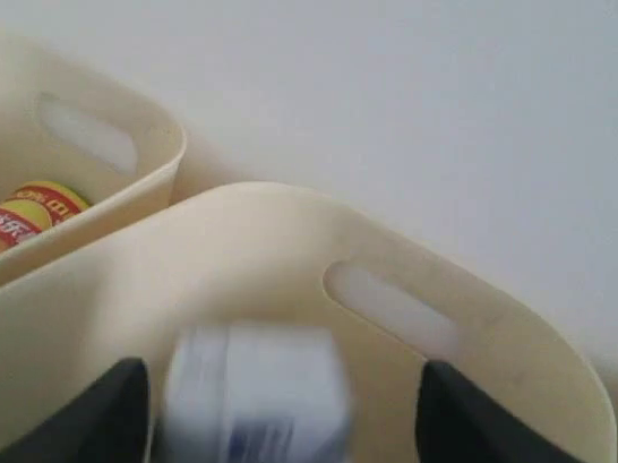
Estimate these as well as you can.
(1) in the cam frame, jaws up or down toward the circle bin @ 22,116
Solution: Up.
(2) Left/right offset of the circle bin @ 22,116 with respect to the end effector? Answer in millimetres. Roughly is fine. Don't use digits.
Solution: One hundred sixty-two millimetres left.
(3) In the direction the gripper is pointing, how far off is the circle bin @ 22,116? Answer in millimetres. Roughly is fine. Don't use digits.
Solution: Two hundred fifty-one millimetres.
